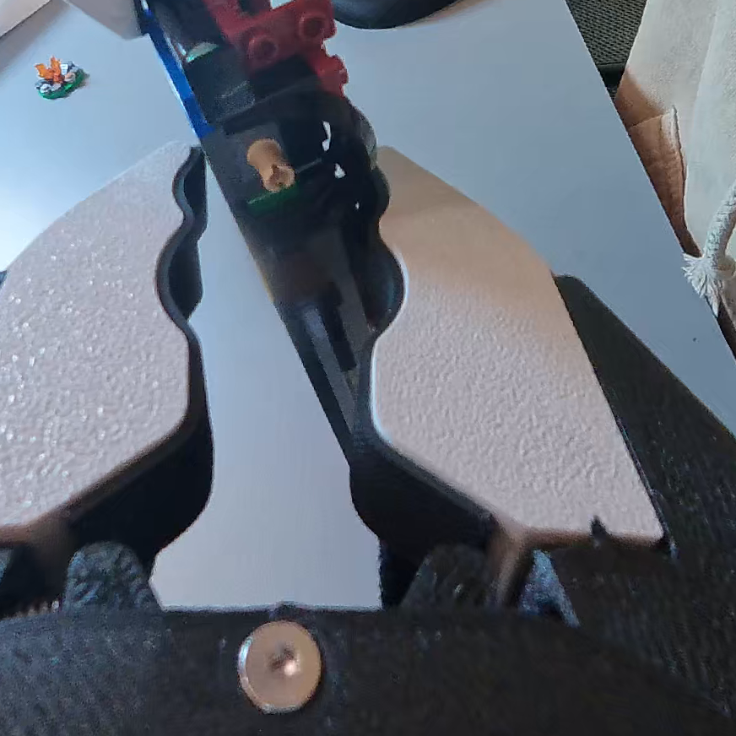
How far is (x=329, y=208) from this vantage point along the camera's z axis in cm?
10.8

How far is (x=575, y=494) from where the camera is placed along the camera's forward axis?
74 millimetres

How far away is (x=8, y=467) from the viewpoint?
0.224 ft

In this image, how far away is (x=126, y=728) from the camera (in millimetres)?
52

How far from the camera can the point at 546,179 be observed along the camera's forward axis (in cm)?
29.1

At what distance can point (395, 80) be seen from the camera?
0.34 metres

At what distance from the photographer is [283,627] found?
58 mm

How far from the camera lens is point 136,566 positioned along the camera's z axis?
0.06 meters
